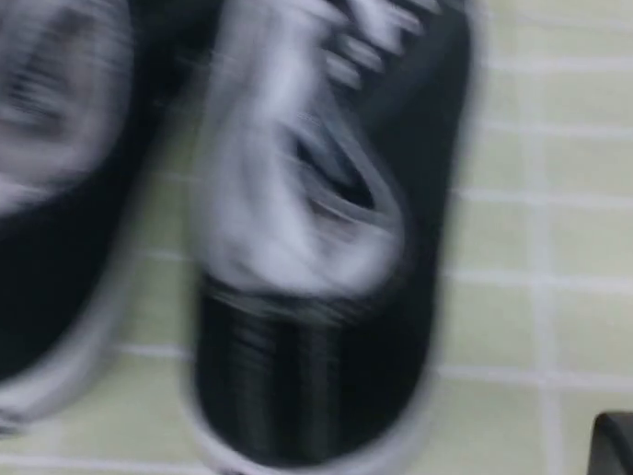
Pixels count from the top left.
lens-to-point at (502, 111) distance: 13.6 inches
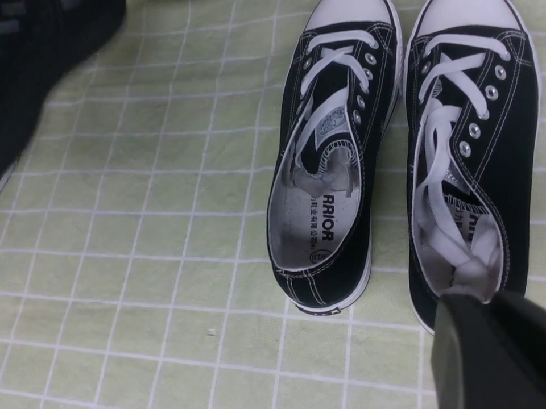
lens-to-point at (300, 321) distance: 14.7 inches
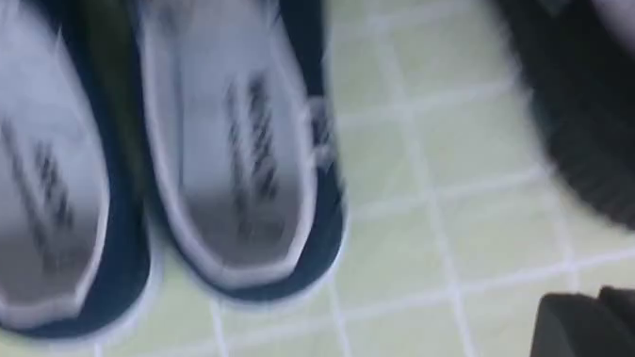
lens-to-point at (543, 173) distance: 14.5 inches
